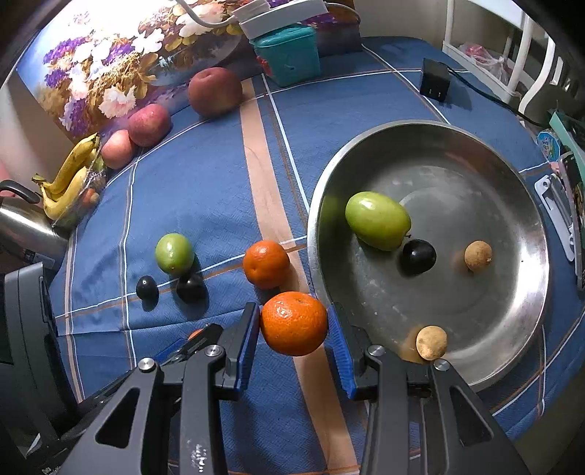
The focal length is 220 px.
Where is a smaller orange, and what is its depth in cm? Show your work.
Pixel: (267, 262)
Edge pixels: (257, 242), (275, 287)
Apparent size = √((275 - 257)² + (287 - 242)²) = 48 px
Real size ≈ 3.6 cm
Distance from the camera = focal length · real size / apparent size = 220 · 3.6 / 48 = 16.5 cm
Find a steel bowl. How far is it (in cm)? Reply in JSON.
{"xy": [460, 193], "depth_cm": 16.5}
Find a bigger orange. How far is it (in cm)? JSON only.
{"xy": [293, 319], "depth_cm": 11.1}
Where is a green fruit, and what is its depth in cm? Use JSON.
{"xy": [380, 221], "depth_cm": 14.1}
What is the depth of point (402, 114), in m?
0.204
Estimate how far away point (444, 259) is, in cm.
15.6
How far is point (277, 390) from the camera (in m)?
0.155
